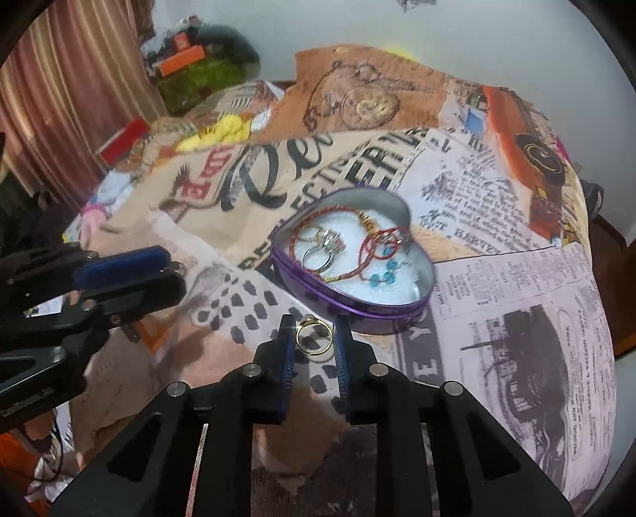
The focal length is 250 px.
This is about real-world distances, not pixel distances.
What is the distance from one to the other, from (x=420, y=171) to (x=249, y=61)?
170.5 centimetres

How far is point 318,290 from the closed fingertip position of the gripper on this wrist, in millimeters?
22

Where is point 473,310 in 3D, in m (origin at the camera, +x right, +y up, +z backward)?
(0.114, -0.033, -0.142)

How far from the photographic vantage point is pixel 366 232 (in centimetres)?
16.4

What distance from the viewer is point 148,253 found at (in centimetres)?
11.3

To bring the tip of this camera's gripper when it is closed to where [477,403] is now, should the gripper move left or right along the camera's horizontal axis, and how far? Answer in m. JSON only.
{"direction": "right", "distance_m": 0.052}

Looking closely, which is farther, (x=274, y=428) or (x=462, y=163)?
(x=462, y=163)

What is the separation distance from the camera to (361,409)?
0.064 m

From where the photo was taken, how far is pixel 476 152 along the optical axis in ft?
0.914

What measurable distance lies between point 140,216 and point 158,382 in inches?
9.98

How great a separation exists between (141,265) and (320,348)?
111 millimetres

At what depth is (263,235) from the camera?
21.3 centimetres

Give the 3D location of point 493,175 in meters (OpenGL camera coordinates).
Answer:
(0.216, 0.103, -0.216)

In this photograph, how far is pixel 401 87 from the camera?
417 mm

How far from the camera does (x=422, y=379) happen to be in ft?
0.395

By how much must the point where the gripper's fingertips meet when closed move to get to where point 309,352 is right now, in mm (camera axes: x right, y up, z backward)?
(-1, -15, -5)

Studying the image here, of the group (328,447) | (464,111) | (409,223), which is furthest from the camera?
(464,111)

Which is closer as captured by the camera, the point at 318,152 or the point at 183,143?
the point at 318,152

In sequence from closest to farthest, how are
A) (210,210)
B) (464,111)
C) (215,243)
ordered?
(215,243) → (210,210) → (464,111)

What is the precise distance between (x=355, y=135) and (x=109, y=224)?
1.318 feet

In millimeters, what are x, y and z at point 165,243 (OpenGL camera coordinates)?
(-136, 18, -203)

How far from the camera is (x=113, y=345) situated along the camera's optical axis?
0.156 m

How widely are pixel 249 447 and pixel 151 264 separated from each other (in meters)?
0.105

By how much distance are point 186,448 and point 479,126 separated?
619mm

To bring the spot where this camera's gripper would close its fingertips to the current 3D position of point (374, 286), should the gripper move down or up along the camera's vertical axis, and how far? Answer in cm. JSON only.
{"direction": "up", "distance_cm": 2.3}

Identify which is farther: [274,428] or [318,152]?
[318,152]

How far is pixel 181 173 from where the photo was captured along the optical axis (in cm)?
29.2
